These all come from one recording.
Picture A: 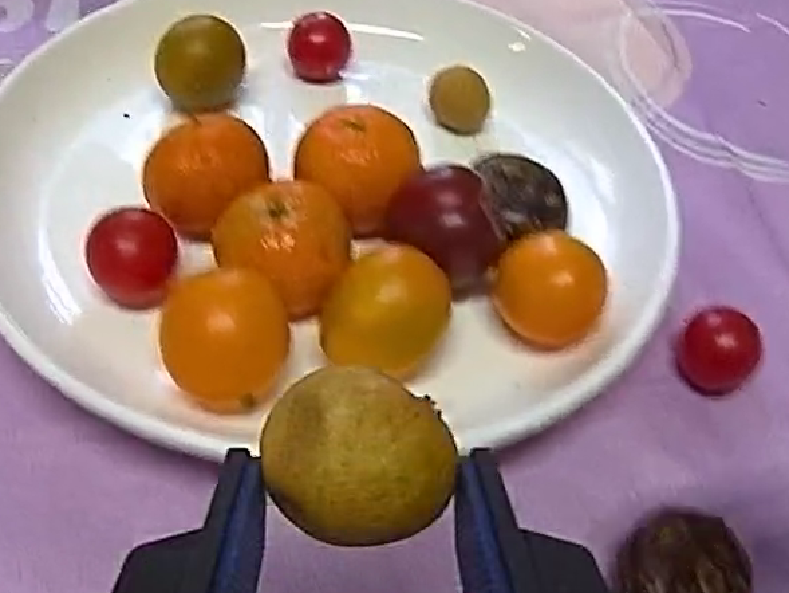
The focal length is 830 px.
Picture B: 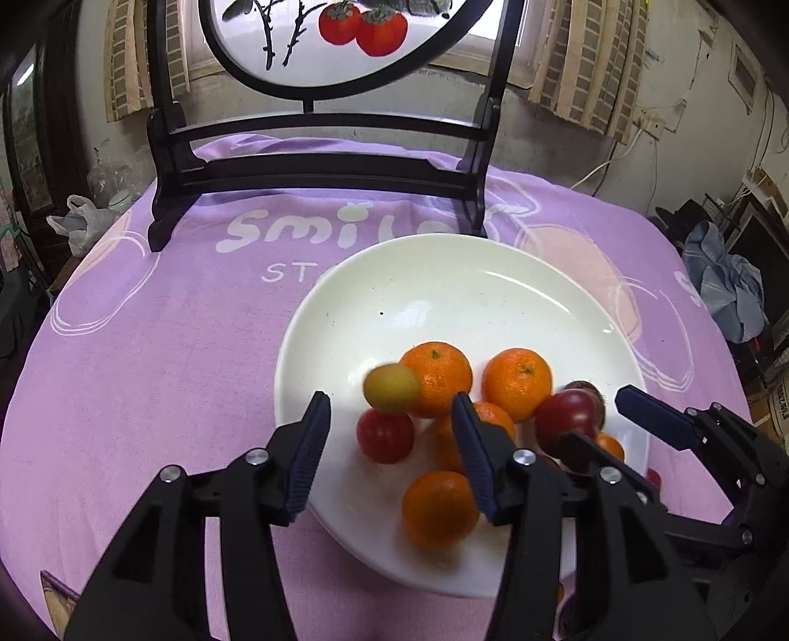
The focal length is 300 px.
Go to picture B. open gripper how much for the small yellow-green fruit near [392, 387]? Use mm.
A grasp on the small yellow-green fruit near [392, 387] requires a jaw opening of about 27 mm.
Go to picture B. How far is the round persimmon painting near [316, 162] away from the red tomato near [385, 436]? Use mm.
The distance from the round persimmon painting near [316, 162] to the red tomato near [385, 436] is 268 mm.
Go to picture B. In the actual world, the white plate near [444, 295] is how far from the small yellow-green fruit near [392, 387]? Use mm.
The segment joining the white plate near [444, 295] and the small yellow-green fruit near [392, 387] has a length of 119 mm.
